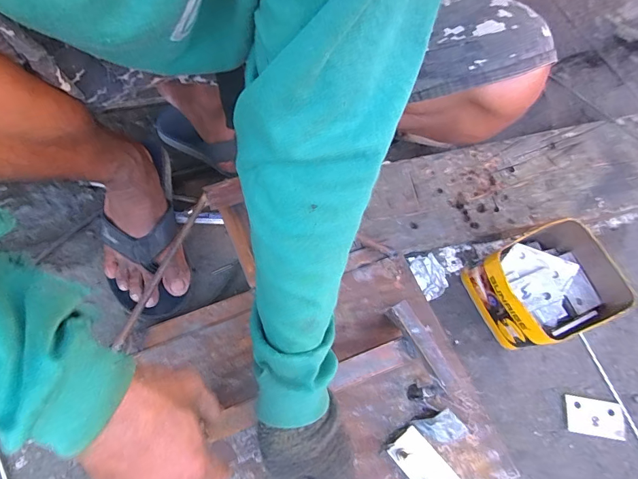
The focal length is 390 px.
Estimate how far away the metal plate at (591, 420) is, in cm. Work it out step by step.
Opposite edges: (565, 412), (626, 424)
Actual span ≈ 7.3 cm
Apparent span = √((626 − 565)² + (424 − 412)²) = 62 px
Depth = focal length × actual span / apparent span = 390 × 7.3 / 62 = 45.9 cm
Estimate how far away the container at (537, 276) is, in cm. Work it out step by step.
Opposite edges: (485, 324), (607, 253)
Actual span ≈ 17.0 cm
Apparent span = √((607 − 485)² + (324 − 253)²) = 141 px
Depth = focal length × actual span / apparent span = 390 × 17.0 / 141 = 47.0 cm
